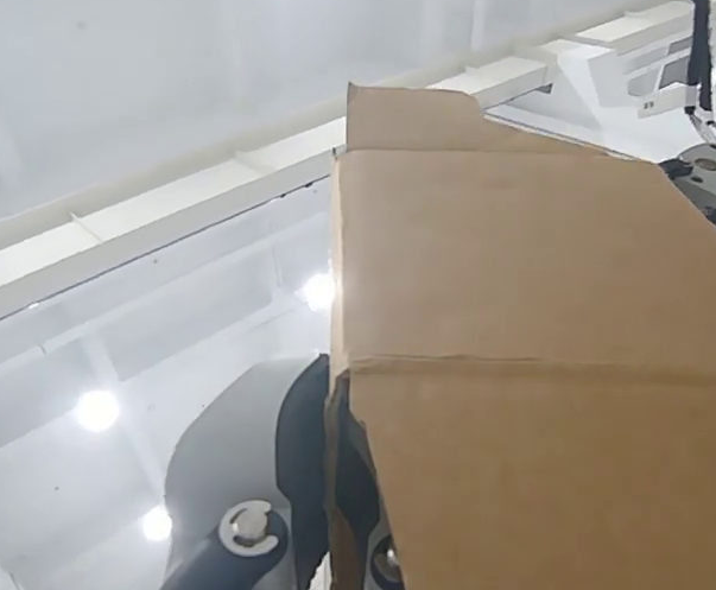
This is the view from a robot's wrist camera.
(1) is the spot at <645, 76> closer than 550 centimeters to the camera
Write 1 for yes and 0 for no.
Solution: 0
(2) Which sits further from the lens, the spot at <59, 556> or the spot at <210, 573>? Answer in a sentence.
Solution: It would be the spot at <59, 556>.
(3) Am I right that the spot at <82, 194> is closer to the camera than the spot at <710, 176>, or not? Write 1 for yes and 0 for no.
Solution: 0
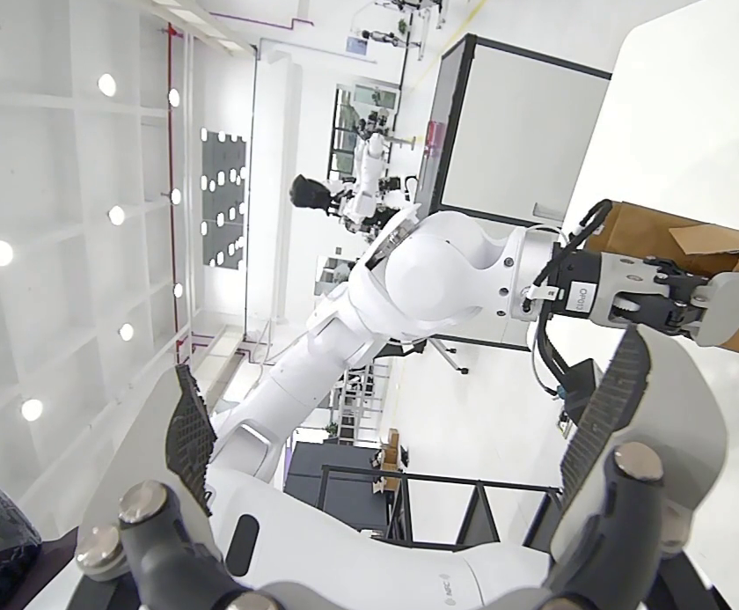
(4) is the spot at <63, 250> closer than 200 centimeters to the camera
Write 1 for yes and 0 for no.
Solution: 0
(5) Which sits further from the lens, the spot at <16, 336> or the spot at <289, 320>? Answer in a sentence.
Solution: It would be the spot at <289, 320>.
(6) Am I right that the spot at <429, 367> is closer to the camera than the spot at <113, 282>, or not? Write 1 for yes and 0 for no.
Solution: 1
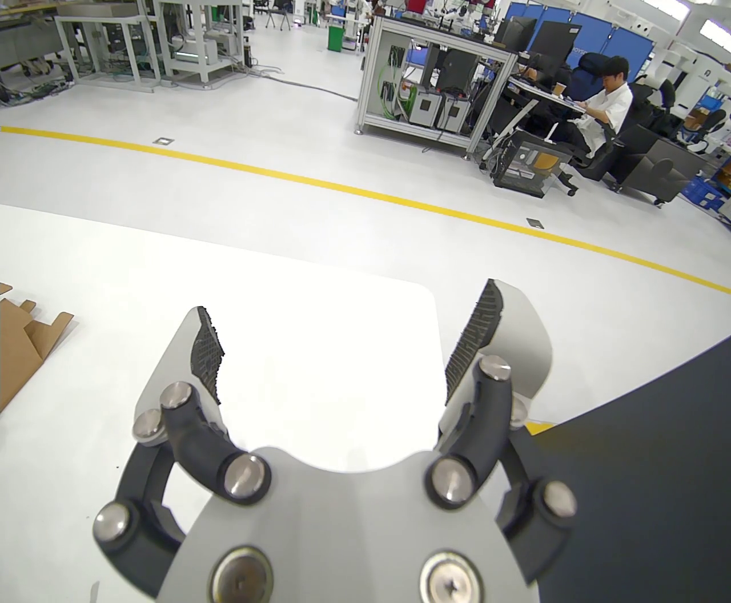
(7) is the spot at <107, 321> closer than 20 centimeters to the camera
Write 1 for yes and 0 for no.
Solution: 0
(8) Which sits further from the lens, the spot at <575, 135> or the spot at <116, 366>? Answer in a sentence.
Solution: It would be the spot at <575, 135>.
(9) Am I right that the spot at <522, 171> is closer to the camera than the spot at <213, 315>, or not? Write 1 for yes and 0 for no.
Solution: 0
